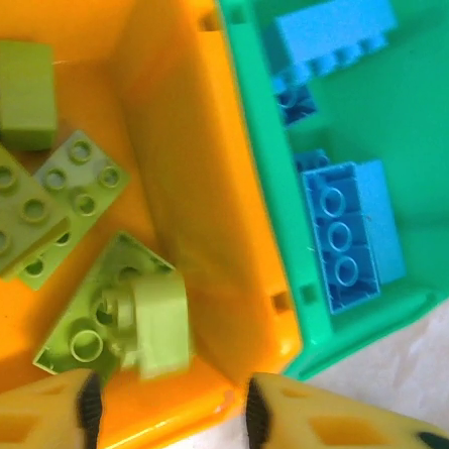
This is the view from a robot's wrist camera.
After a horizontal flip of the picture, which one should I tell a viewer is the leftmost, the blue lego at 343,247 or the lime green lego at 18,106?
The blue lego.
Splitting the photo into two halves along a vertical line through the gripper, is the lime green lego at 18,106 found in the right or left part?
Left.
